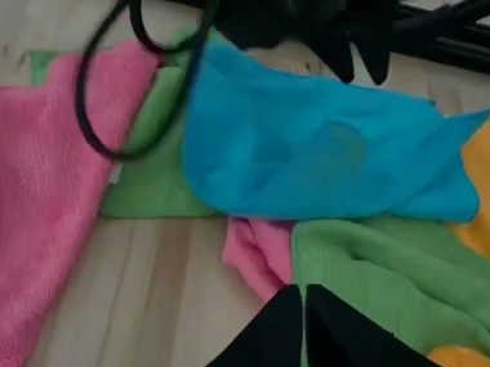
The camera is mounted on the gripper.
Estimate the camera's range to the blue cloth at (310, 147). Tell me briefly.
40.8 centimeters, roughly.
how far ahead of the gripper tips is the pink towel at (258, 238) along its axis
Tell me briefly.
21.0 centimeters.
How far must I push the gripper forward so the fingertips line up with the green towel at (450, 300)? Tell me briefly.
That'd be 20.6 centimeters.
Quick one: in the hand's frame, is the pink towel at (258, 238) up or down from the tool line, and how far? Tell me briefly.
The gripper should go 5.9 centimeters down.
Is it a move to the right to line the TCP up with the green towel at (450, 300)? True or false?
True.
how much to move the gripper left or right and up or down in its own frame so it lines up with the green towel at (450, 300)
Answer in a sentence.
It's 13.6 centimeters to the right and 11.1 centimeters down in the gripper's frame.
